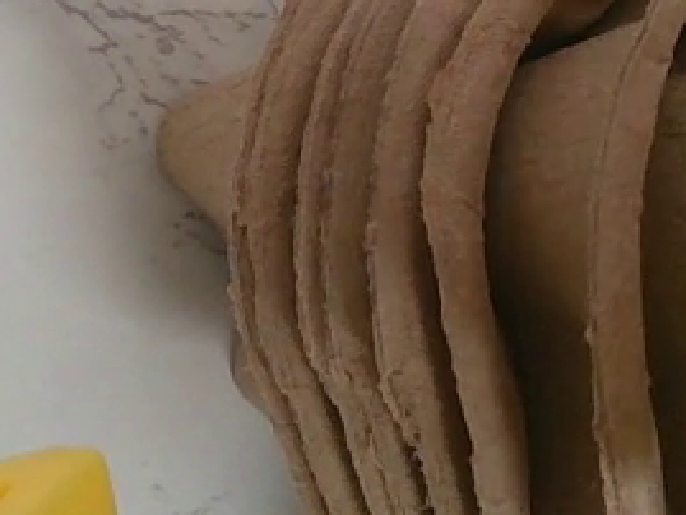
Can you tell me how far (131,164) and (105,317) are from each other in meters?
0.024

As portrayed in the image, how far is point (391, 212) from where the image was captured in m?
0.102

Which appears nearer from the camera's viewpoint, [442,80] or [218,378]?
[442,80]

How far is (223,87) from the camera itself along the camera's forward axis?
6.06 inches

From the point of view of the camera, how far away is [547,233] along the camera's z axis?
9.6 cm

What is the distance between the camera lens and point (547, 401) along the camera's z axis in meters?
0.104

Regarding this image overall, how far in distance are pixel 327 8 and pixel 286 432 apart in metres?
0.054

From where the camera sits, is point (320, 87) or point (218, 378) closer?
point (320, 87)

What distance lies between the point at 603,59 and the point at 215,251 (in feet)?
0.304

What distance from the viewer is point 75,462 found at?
0.089 m

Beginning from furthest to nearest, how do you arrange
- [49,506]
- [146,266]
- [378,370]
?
1. [146,266]
2. [378,370]
3. [49,506]

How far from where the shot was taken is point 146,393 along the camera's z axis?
0.167 metres

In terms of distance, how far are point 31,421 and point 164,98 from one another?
0.173ft

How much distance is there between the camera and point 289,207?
0.116 m

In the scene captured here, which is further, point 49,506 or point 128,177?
point 128,177

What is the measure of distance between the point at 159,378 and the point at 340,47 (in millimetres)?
78

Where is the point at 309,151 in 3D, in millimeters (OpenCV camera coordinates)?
(-4, -12, 110)

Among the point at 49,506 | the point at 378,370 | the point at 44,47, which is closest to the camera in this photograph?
the point at 49,506

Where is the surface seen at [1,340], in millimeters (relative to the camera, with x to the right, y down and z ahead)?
(-48, 11, 145)

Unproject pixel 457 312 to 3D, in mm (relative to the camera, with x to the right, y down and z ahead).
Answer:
(11, 5, 99)

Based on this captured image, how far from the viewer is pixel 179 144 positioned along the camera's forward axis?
154 mm

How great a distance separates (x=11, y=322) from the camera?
146 mm

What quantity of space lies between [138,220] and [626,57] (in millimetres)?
91
